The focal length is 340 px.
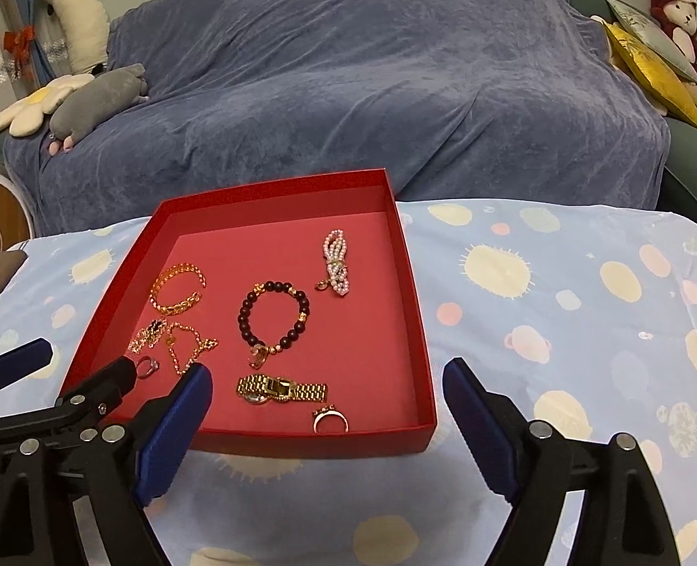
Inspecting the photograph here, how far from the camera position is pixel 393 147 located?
69.6 centimetres

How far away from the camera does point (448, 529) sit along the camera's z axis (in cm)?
14.2

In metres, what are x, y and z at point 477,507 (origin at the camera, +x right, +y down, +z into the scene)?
(0.076, 0.128, 0.148)

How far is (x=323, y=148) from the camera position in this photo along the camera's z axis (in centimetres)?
71.1

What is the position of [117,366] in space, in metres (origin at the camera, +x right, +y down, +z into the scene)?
(-0.110, 0.042, 0.129)

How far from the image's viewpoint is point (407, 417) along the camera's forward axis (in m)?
0.19

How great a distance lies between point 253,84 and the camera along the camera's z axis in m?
0.84

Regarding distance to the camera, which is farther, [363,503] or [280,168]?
[280,168]

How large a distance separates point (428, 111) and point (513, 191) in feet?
0.91

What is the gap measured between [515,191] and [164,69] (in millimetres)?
1351

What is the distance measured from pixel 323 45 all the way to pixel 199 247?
908mm

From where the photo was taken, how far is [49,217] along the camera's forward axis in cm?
82.6

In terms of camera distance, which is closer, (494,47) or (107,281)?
(107,281)

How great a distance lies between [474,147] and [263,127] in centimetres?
49.0

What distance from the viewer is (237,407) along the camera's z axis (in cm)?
20.3

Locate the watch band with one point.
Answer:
[282, 388]

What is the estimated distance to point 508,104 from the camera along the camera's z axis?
2.100 feet
